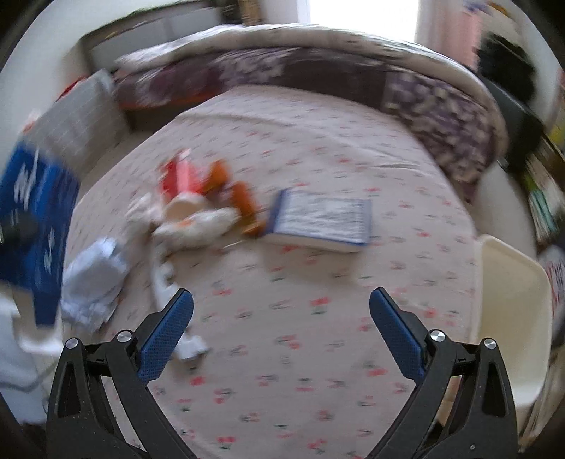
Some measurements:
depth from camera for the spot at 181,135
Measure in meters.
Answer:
0.354 m
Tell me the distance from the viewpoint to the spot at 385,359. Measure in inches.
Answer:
5.6 in
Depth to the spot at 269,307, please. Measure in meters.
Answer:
0.178 m
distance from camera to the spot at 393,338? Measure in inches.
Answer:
3.0 in
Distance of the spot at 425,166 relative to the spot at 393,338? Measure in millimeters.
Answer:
289 mm
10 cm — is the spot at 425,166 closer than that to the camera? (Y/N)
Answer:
N
